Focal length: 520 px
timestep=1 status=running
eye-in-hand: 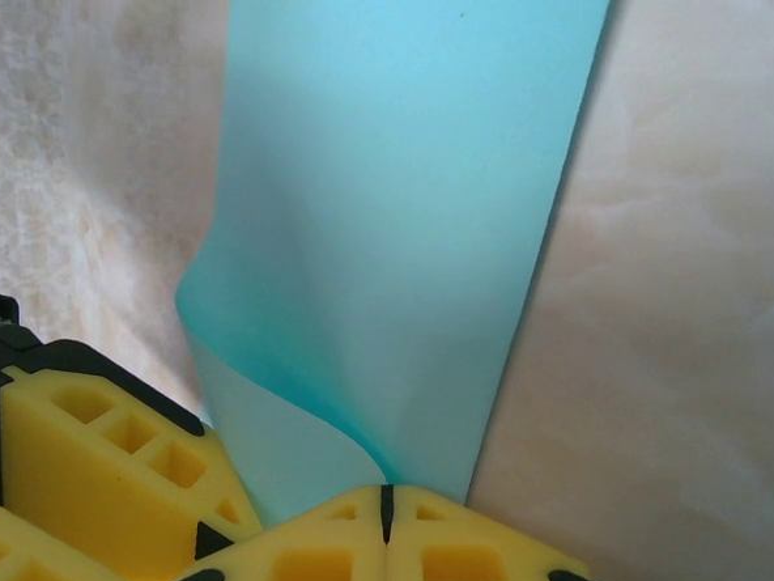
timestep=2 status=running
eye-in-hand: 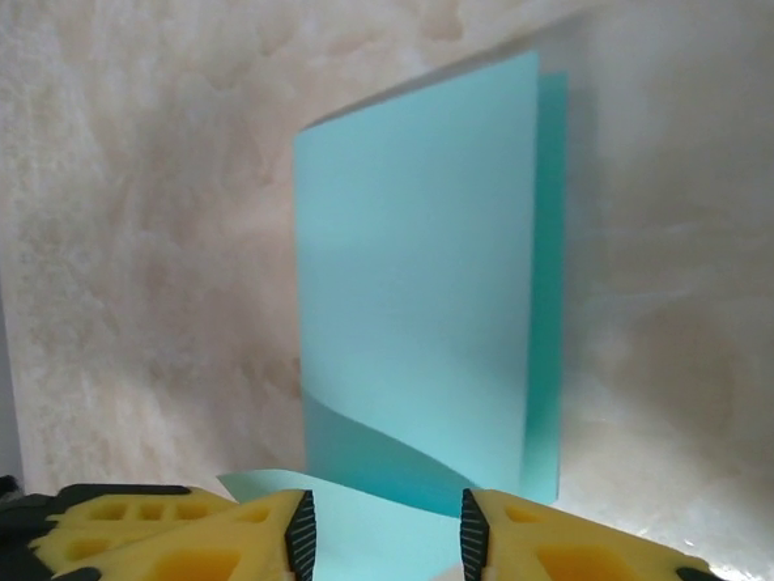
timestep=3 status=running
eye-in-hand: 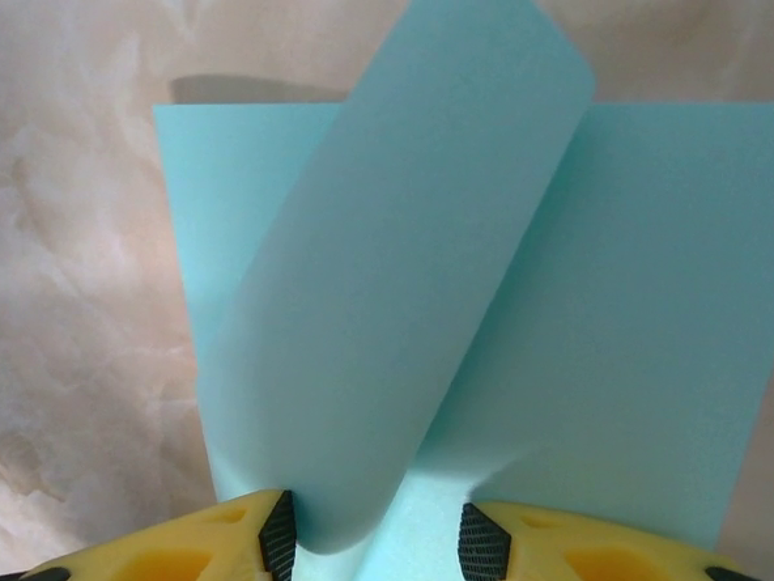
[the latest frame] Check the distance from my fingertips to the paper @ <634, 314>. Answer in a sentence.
The Euclidean distance from the gripper fingertips to the paper @ <634, 314> is 55 millimeters.
